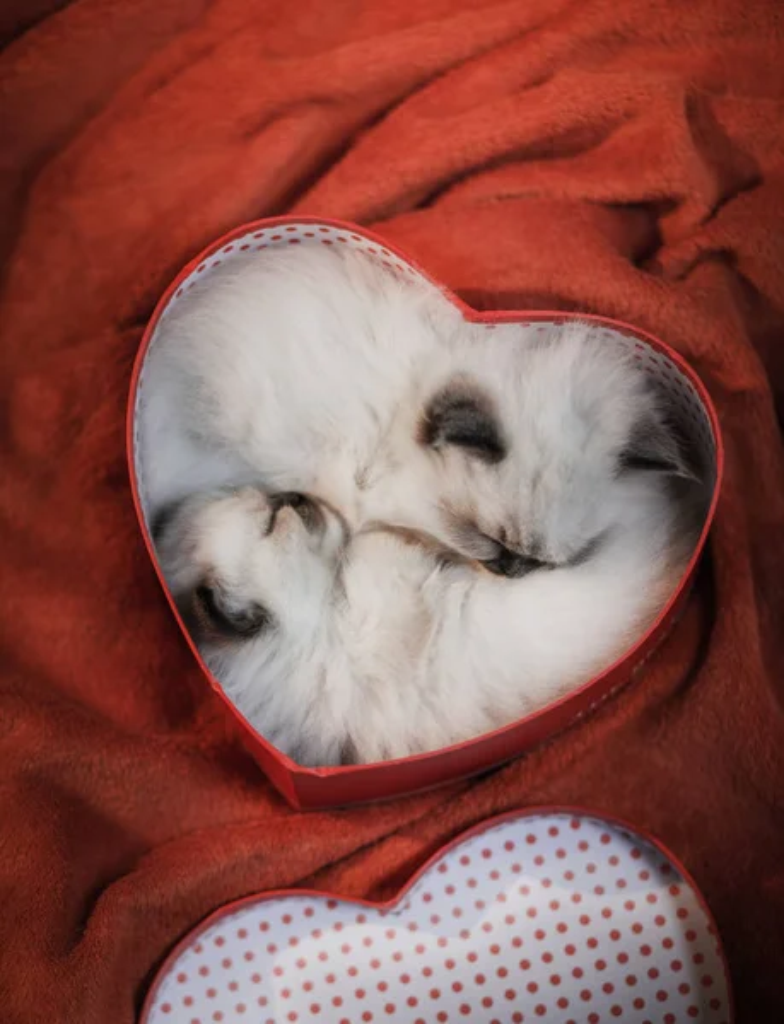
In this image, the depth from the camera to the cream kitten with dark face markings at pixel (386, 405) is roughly 71.2 cm.
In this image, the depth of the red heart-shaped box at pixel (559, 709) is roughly 67.6 cm.
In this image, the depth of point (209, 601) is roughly 68.2 cm.
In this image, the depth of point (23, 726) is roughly 72.0 cm.
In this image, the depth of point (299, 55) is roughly 81.6 cm.
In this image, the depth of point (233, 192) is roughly 79.0 cm.
